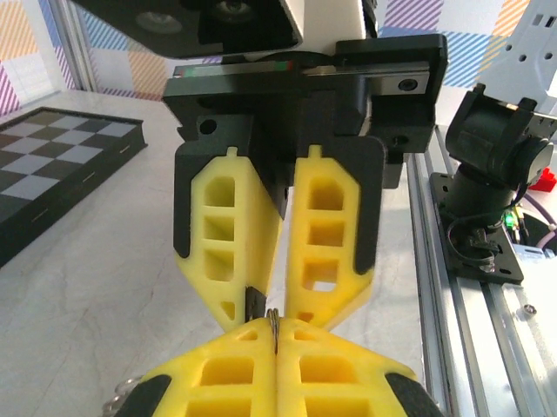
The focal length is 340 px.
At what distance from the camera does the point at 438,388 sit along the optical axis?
0.25 metres

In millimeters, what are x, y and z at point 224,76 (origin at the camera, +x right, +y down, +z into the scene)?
(-17, -45, 116)

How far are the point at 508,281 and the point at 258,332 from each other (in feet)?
1.13

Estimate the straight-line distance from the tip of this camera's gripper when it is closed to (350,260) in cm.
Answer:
3.0

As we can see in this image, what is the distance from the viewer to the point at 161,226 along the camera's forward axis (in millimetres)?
383

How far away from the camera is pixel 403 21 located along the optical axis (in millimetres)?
582

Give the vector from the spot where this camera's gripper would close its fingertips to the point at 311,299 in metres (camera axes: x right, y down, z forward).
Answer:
(0.010, -0.009, 0.008)

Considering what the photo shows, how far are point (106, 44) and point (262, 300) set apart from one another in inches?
32.38

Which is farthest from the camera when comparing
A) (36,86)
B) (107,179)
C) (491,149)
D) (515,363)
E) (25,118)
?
(36,86)

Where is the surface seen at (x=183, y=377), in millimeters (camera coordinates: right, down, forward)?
(-17, 32, 64)

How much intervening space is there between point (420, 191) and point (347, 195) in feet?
1.34

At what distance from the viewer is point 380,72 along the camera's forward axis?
0.352 feet

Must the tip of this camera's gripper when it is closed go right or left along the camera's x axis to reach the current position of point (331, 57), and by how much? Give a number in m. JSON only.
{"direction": "right", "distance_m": 0.018}

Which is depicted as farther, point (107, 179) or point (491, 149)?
point (107, 179)

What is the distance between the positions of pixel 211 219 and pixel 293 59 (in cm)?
5.9

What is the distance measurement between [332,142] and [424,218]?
36.1cm

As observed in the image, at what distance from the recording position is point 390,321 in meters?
0.29

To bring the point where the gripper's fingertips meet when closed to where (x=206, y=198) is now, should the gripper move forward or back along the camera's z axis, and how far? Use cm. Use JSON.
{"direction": "forward", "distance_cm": 1.9}

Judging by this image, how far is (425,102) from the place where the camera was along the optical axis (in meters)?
0.12

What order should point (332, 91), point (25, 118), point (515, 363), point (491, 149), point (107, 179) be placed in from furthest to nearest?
point (25, 118)
point (107, 179)
point (491, 149)
point (515, 363)
point (332, 91)

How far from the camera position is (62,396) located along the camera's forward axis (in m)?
0.23

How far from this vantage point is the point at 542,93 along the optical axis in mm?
289

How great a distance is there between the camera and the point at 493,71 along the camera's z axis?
317mm

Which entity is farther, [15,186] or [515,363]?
[15,186]

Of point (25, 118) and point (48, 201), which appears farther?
point (25, 118)

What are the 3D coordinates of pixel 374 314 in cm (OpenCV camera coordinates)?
(8.9, 9.3, 29.9)

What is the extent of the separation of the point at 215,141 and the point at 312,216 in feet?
0.13
